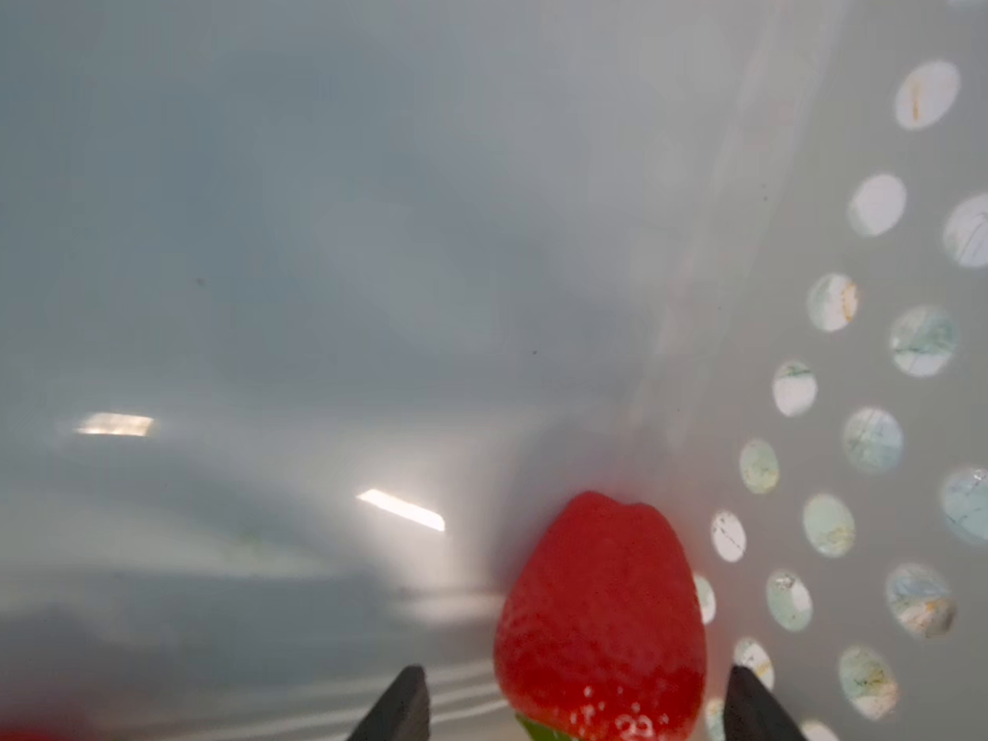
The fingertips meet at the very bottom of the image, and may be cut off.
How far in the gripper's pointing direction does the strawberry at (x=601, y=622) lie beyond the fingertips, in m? 0.006
